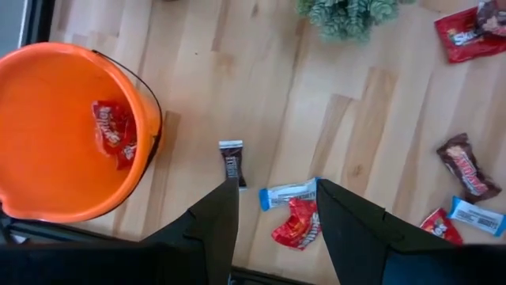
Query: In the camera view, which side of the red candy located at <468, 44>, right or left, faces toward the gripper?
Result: Left.
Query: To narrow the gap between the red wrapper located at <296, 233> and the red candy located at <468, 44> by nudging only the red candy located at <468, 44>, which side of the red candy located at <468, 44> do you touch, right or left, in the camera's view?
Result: Right.
